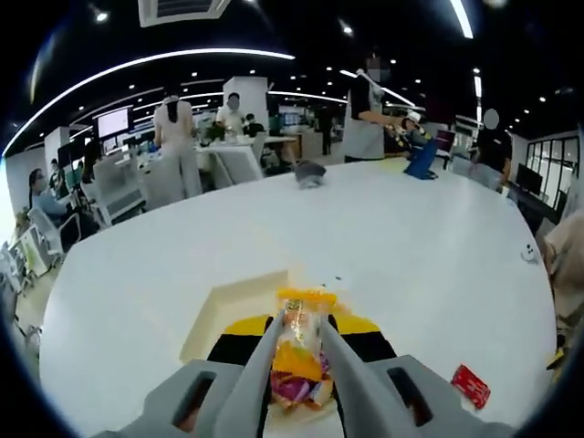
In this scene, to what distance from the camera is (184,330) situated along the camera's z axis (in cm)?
22.3

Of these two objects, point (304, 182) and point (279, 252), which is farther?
point (304, 182)

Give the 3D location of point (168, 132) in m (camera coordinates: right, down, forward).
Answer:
(-1.296, -0.935, 1.474)

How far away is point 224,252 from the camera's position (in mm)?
403

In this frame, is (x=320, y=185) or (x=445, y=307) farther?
(x=320, y=185)

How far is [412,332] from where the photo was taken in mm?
220

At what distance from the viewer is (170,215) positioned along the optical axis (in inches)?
22.46

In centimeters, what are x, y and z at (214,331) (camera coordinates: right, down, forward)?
(-11.2, 14.5, 21.8)

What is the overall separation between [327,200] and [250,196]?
284mm

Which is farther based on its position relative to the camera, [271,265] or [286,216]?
[286,216]

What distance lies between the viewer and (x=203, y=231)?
1.585 feet

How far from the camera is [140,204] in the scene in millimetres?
1353

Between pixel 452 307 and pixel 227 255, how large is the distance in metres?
0.466

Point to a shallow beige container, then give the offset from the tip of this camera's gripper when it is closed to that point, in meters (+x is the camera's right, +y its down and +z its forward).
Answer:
(219, 310), offset (-0.113, 0.077, 0.129)

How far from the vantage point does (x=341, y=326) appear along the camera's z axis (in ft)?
0.277

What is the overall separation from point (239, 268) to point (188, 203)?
0.465m

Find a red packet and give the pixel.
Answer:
(470, 385)

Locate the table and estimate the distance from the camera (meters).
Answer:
(411,237), 0.456 meters

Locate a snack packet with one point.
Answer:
[298,351]

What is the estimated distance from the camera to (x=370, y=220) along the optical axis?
0.545 m

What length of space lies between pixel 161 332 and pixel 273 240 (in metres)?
0.312
